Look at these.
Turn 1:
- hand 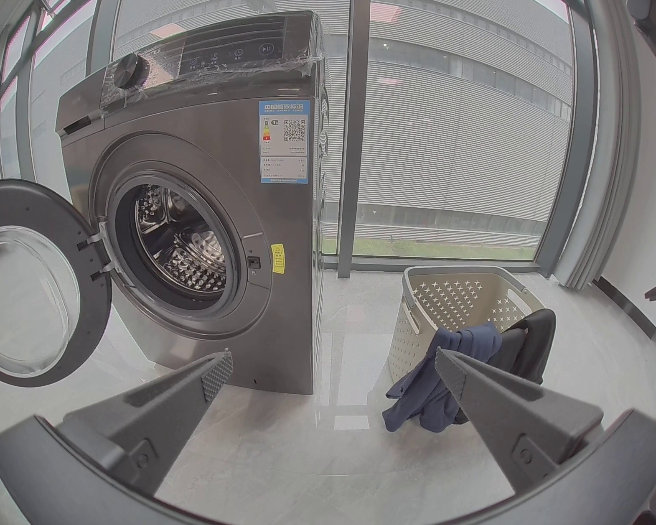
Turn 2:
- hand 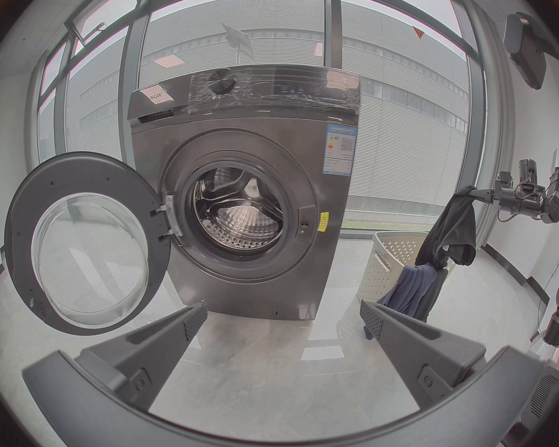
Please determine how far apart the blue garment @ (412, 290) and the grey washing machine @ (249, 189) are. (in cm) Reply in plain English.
From the blue garment @ (412, 290) to the grey washing machine @ (249, 189) it is 71.6 cm.

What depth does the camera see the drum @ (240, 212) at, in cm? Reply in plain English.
Relative to the camera, the drum @ (240, 212) sits at a depth of 74.0 cm.

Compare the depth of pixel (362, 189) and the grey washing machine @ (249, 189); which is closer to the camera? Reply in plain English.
From the camera's viewpoint, the closer of pixel (362, 189) and the grey washing machine @ (249, 189) is the grey washing machine @ (249, 189).

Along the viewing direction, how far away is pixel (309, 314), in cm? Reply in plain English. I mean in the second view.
The range from the camera to pixel (309, 314) is 59.6 cm.

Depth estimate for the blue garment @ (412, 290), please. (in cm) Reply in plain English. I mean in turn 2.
The distance between the camera and the blue garment @ (412, 290) comes out to 42.3 cm.

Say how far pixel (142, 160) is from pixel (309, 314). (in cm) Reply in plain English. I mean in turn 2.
The estimated distance from pixel (309, 314) to pixel (142, 160) is 77.2 cm.

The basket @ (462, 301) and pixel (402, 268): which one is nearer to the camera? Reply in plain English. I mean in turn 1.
When the basket @ (462, 301) and pixel (402, 268) are compared by distance to the camera, the closer is the basket @ (462, 301).

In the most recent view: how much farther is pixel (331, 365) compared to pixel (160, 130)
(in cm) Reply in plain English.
Along the optical axis, pixel (331, 365) is offset behind pixel (160, 130) by 14.1 cm.

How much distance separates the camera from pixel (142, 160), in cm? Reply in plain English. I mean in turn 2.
In camera coordinates, pixel (142, 160) has a depth of 35.4 cm.

